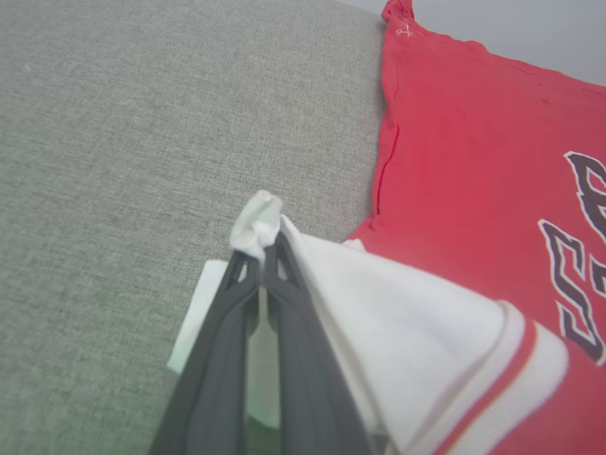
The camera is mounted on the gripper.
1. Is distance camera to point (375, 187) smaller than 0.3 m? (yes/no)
yes
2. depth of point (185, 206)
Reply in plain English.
It's roughly 0.126 m from the lens.
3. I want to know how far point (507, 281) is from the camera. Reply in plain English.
Close to 0.142 m.
